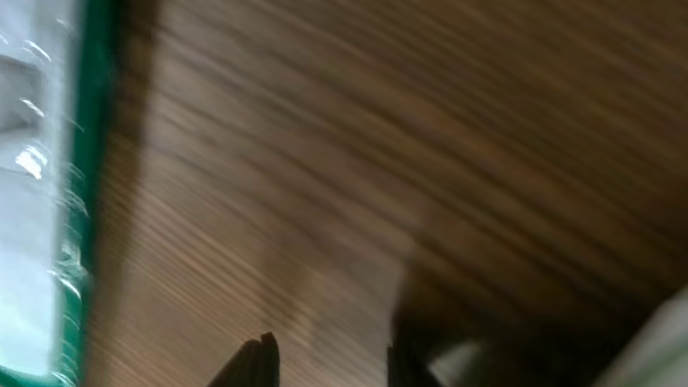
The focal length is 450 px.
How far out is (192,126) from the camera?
0.293 feet

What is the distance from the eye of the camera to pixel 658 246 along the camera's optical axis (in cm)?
7.6

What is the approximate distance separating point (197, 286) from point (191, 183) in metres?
0.026

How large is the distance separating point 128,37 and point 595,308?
0.102m

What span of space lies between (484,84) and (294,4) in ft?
0.114

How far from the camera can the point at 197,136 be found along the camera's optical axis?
9.0cm

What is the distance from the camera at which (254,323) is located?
4.02 inches

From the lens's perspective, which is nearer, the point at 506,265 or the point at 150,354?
the point at 506,265

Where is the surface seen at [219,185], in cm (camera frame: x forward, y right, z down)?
(9.2, -2.6, -0.2)

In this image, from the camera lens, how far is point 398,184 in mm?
83

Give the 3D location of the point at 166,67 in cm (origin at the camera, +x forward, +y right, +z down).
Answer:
(8.6, -3.5, -2.5)

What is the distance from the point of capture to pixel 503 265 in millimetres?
83

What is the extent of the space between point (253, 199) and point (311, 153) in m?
0.017

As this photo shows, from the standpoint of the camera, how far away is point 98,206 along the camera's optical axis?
10.1cm

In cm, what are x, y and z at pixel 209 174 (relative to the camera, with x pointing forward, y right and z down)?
(9.2, -2.8, -0.4)

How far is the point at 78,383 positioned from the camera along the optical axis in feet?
0.410

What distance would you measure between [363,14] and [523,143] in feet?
0.113

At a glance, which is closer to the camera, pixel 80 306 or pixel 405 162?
pixel 405 162

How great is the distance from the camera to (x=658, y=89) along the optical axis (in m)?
0.069

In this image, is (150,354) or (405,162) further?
(150,354)
